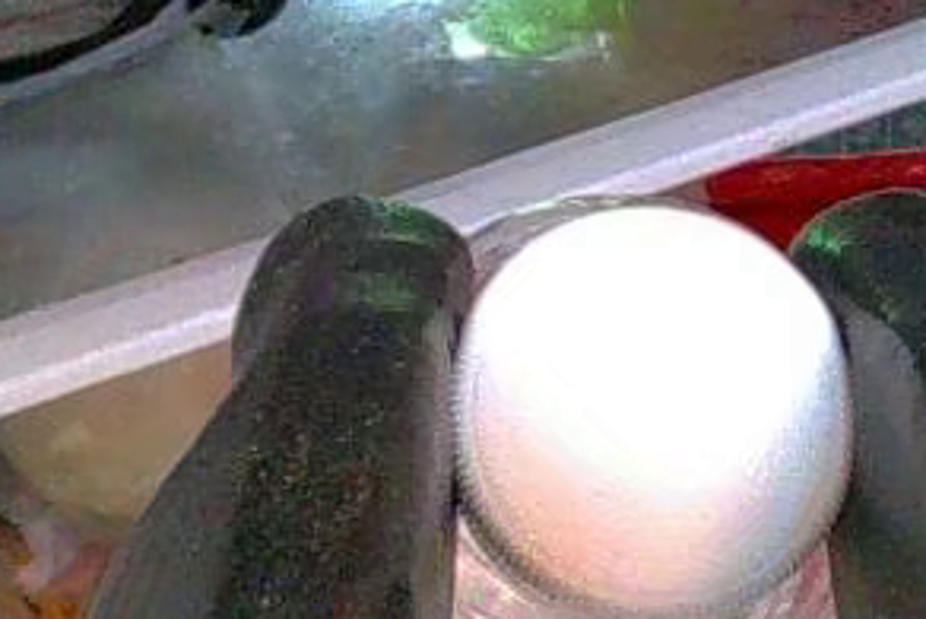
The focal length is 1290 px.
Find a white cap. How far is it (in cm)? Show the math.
Pixel: (651, 363)
Edge pixels: (461, 417), (848, 417)
Apparent size = 848 - 461 = 387 px
Physical size ≈ 2.4 cm
Distance from the camera = focal length · physical size / apparent size = 1290 · 2.4 / 387 = 8.0 cm
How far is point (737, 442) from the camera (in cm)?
7.8
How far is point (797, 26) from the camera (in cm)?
41.0
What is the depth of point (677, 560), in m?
0.077
